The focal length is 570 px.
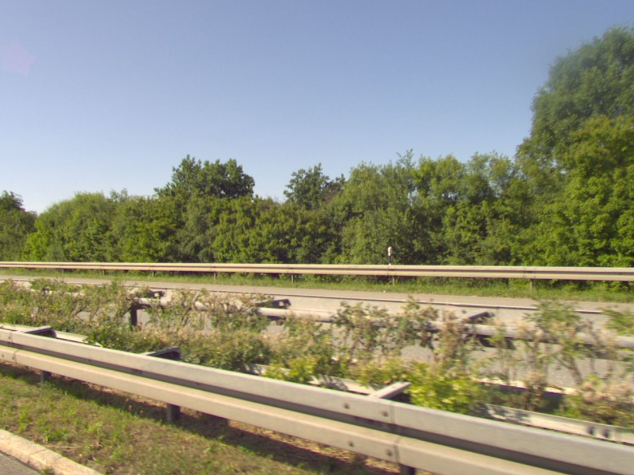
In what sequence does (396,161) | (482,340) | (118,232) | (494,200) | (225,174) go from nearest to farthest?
1. (482,340)
2. (494,200)
3. (396,161)
4. (118,232)
5. (225,174)

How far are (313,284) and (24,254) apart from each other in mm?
29026

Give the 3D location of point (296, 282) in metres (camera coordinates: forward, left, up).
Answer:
(19.99, 0.76, -1.54)

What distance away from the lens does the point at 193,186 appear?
4356 centimetres

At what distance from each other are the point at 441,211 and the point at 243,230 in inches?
362

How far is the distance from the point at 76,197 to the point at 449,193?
2515cm

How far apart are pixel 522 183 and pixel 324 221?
26.2 ft

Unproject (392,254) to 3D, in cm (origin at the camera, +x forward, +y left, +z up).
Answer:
(2110, -268, -60)

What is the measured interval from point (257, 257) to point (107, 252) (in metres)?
10.5

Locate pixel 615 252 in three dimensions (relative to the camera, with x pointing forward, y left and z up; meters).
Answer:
(16.43, -8.12, -0.40)

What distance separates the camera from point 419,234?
20066 mm

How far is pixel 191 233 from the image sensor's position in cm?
2761

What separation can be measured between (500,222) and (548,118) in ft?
39.1

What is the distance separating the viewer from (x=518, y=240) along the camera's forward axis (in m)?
17.9

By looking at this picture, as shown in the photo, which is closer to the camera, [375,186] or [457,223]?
[457,223]

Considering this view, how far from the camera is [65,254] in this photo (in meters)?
34.5

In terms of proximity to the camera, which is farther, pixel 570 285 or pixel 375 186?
pixel 375 186

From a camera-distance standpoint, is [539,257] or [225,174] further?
[225,174]

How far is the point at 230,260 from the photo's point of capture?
25.1 m

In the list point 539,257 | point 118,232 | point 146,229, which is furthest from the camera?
point 118,232

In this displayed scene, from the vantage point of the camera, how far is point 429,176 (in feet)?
67.2

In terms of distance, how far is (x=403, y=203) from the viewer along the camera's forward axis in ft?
65.0

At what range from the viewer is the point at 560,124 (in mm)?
27632
